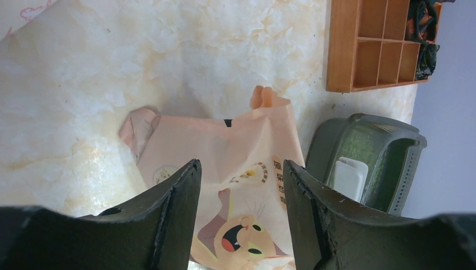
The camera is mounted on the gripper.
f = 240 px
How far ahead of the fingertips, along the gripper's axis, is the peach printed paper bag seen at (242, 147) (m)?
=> 0.040 m
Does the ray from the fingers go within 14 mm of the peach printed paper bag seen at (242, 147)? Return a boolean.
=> false
